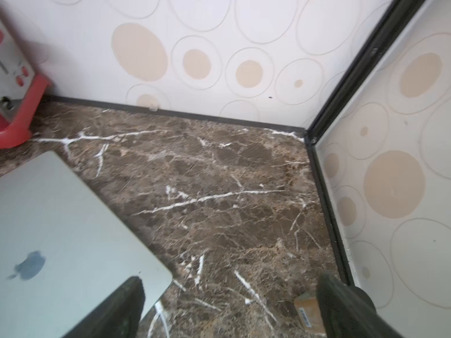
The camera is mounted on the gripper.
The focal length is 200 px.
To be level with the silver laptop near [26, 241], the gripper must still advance 13 centimetres.
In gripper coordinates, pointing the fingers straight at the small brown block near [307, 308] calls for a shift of 10 centimetres right and 18 centimetres down.
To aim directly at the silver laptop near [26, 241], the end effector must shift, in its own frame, down.
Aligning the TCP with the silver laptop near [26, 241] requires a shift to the left.
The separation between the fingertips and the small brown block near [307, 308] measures 22 centimetres.
